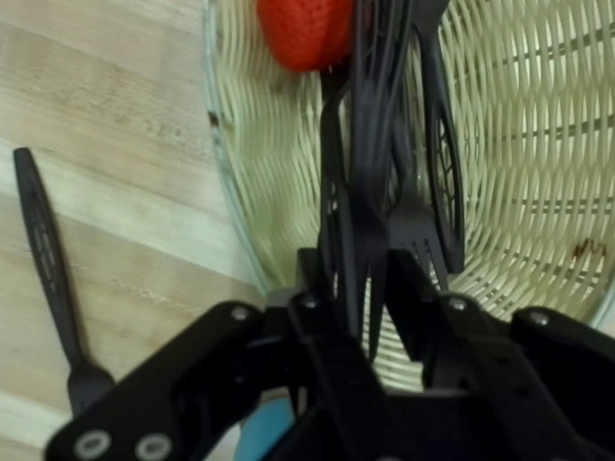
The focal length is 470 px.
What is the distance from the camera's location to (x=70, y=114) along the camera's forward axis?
0.223 meters

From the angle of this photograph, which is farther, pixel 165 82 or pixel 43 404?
pixel 43 404

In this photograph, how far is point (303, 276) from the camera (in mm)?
148

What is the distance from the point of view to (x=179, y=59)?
22.1 cm

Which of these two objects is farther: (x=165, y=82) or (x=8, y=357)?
(x=8, y=357)

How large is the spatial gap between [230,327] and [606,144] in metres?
0.178

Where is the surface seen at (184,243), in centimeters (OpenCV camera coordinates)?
(-6.3, 0.7, 23.6)

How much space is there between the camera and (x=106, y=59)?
8.64 inches

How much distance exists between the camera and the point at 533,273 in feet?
0.744

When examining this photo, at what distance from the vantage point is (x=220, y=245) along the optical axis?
0.237 meters

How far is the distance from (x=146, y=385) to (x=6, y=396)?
0.708ft

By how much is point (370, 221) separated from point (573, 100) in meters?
0.115

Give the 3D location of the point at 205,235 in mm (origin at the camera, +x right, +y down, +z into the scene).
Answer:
(-52, 2, 236)

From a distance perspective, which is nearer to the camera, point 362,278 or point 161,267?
point 362,278

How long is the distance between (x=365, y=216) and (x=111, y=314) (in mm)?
152

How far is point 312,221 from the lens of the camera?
0.234 metres

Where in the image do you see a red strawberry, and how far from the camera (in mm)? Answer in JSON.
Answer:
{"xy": [305, 32], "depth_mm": 179}

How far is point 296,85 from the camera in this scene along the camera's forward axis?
0.225 metres
